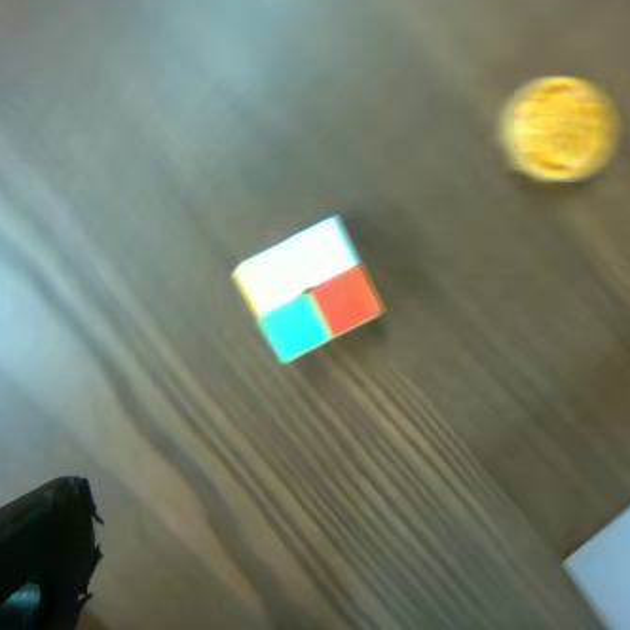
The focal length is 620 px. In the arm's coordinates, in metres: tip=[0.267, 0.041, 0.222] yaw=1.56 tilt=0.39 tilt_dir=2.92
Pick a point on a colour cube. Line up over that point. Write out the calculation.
Colour cube: at (306, 287)
Where the gripper would land: (354, 335)
Offset right in the picture ≈ -0.021 m
Offset up in the picture ≈ 0.022 m
Picture right, in the arm's axes = (cos(yaw), sin(yaw)) = (cos(1.56), sin(1.56)) = (0.011, 1.000)
Picture up, in the arm's axes = (-sin(yaw), cos(yaw)) = (-1.000, 0.011)
Move = offset right * picture right + offset up * picture up = -0.021 * (0.011, 1.000) + 0.022 * (-1.000, 0.011) = (-0.022, -0.021) m
Goal = tip + move = (0.267, 0.041) + (-0.022, -0.021) = (0.245, 0.020) m
Distance to move = sqrt((-0.022)^2 + (-0.021)^2) = 0.030 m
Already lined up (within 0.02 m)? 0.030 >= 0.02, so no
